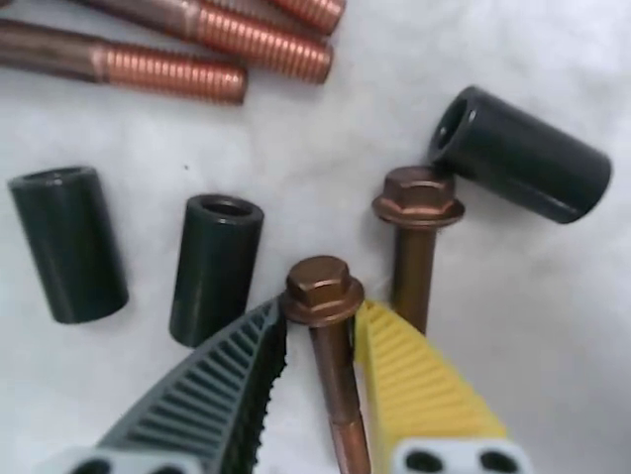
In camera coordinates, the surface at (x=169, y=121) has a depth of 0.11 metres.
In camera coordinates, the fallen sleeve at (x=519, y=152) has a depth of 0.10 metres.
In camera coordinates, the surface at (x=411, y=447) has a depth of 0.08 metres.
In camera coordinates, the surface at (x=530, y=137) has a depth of 0.10 metres.
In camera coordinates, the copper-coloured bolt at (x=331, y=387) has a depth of 0.12 metres.
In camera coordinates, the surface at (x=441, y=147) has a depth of 0.11 metres.
